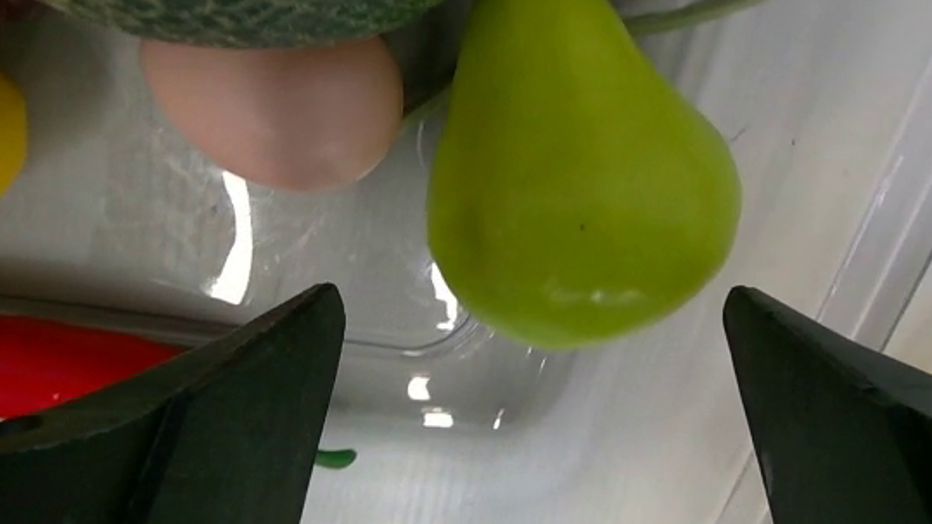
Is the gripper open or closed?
The gripper is open, with a wide gap between its two dark fingers.
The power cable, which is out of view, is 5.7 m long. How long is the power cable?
The power cable is 5.7 m long.
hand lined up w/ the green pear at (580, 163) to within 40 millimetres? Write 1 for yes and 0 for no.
1
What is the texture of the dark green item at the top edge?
It has a rough, bumpy surface with mottled lighter flecks.
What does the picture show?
A gripper's two dark fingers are spread apart near a green pear, with a smooth pinkish-brown egg-shaped item, a bumpy dark green item and parts of red and yellow objects around a clear plastic surface.
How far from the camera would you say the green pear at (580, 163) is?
138 millimetres
